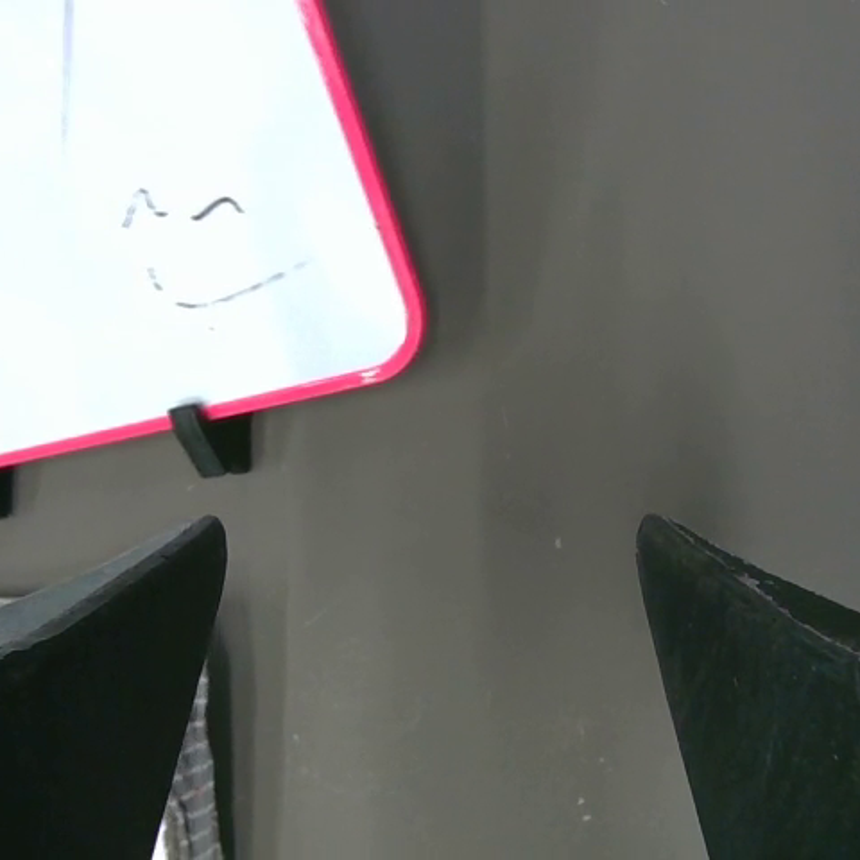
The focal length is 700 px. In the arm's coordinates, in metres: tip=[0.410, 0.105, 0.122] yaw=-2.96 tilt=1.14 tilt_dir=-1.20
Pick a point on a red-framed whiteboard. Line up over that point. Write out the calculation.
Red-framed whiteboard: at (135, 219)
Where the gripper would land: (544, 558)
Error right in the image ~ -0.124 m
Error up in the image ~ 0.113 m
Image right, in the arm's axes = (cos(yaw), sin(yaw)) = (cos(-2.96), sin(-2.96)) = (-0.984, -0.181)
Image up, in the arm's axes = (-sin(yaw), cos(yaw)) = (0.181, -0.984)
Move = error right * image right + error up * image up = -0.124 * (-0.984, -0.181) + 0.113 * (0.181, -0.984) = (0.142, -0.089) m
New position = tip + move = (0.410, 0.105) + (0.142, -0.089) = (0.552, 0.016) m
Length of the move = sqrt(0.142**2 + (-0.089)**2) = 0.168 m
Lined up before the move (within 0.02 m)? 0.168 >= 0.02, so no
